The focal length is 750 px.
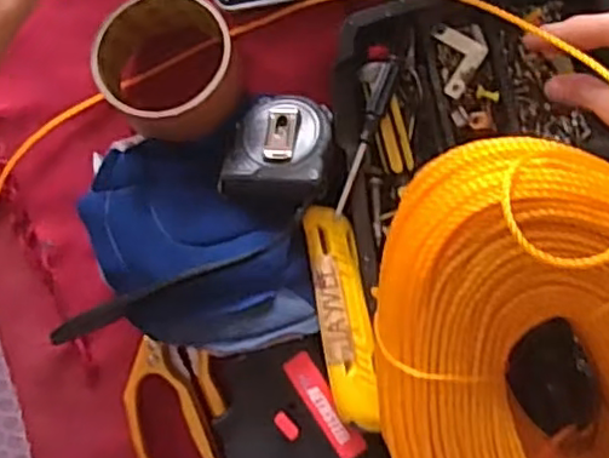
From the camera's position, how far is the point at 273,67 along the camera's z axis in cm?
47.6

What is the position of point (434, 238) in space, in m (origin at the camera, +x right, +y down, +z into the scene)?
(0.061, 0.003, 0.353)

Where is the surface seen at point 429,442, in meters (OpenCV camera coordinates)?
(0.060, 0.099, 0.374)

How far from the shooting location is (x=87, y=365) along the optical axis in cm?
50.0

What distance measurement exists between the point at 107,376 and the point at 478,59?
0.310m

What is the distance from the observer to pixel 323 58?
1.566 feet

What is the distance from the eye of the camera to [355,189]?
446mm

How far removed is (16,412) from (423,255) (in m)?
0.297

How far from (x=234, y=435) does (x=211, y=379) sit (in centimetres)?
3.9

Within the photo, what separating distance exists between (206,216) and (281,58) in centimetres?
11.5

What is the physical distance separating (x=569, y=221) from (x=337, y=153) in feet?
0.493

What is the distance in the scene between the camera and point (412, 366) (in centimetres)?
37.0

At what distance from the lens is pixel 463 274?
35.6cm

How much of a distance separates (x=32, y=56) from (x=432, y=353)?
0.327 m

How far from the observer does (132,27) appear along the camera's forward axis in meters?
0.470

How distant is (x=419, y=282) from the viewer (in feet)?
1.176

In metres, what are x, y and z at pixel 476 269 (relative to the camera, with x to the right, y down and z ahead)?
(0.081, 0.018, 0.354)

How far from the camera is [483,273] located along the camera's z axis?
354 millimetres
